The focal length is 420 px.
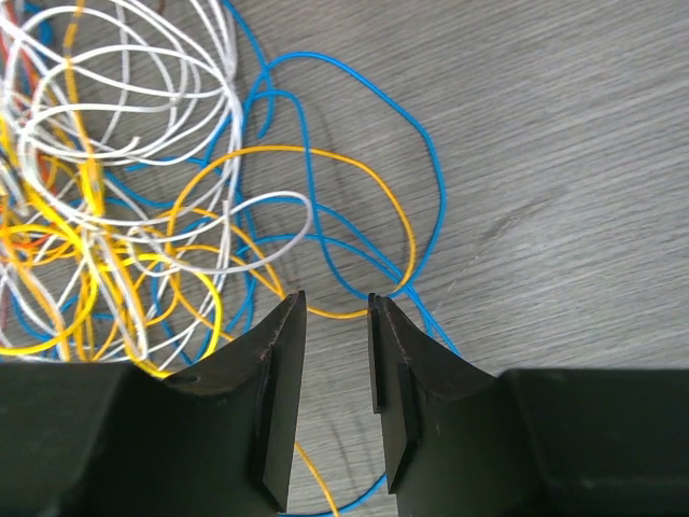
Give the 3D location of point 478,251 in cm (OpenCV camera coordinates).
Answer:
(5.8, -0.3, 18.5)

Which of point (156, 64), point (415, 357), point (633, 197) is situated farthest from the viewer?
point (156, 64)

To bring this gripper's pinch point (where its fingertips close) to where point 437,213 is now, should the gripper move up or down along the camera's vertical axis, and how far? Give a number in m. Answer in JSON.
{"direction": "up", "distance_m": 0.037}

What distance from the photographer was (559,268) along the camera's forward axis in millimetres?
180

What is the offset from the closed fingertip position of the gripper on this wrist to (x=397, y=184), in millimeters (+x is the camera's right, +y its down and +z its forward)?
(26, -51, 38)

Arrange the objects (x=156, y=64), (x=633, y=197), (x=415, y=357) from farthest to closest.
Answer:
(x=156, y=64)
(x=633, y=197)
(x=415, y=357)

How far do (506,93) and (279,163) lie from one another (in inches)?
4.06

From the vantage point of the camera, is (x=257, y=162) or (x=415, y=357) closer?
(x=415, y=357)

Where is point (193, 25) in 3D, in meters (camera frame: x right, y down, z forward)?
(-0.070, -0.107, 0.192)

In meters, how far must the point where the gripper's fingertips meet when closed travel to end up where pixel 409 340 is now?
0.053

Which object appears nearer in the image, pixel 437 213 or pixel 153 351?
pixel 437 213

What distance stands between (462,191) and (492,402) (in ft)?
0.505

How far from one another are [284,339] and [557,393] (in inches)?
2.97

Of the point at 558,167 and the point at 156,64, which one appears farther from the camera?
the point at 156,64

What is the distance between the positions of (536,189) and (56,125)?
0.218m

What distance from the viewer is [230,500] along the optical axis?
66 mm

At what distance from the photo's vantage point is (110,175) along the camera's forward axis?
8.07 inches

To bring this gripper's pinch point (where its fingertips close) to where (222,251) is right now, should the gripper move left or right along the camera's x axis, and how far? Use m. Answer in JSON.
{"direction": "left", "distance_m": 0.053}

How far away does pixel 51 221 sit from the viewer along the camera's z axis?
194 mm

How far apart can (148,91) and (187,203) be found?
52mm

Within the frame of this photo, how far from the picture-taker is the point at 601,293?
17.9 centimetres

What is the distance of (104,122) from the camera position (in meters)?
0.204

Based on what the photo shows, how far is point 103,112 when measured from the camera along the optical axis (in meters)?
0.203

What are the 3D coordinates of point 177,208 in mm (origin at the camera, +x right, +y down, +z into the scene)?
(-73, -22, 182)

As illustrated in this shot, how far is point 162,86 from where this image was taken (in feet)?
0.649

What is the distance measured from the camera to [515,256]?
18.3 centimetres
